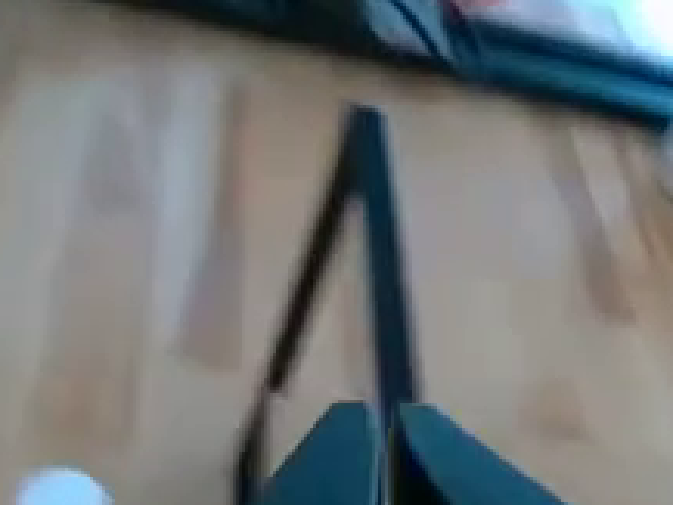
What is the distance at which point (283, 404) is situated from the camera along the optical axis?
38.3cm

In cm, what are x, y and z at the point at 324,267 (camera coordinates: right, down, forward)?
(-0.4, 0.6, 34.5)

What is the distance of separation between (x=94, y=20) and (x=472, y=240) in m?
0.262

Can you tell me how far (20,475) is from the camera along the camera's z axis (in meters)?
0.374

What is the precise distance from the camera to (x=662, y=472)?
42.5 centimetres

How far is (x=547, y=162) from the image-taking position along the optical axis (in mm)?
645

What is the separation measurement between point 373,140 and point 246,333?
197mm

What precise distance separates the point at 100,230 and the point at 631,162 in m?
0.366

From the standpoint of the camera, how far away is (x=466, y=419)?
463mm

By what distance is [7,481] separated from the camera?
0.371 metres

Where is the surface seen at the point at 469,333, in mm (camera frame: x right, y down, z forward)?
(66, 41, 507)

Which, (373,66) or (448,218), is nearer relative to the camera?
(448,218)

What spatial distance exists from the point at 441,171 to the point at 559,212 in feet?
0.244

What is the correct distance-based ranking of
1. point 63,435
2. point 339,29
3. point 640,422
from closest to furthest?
point 63,435 < point 640,422 < point 339,29

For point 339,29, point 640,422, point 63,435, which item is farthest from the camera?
point 339,29

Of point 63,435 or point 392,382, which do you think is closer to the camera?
point 392,382

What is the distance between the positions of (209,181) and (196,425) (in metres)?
0.161

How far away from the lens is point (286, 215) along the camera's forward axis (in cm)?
53.3

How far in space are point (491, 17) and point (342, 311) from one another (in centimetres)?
32.8

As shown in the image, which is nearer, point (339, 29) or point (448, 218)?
point (448, 218)

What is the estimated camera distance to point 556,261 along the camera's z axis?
0.572 metres

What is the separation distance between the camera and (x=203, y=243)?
49.7 cm

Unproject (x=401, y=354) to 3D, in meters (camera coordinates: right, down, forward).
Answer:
(0.014, 0.023, 0.227)
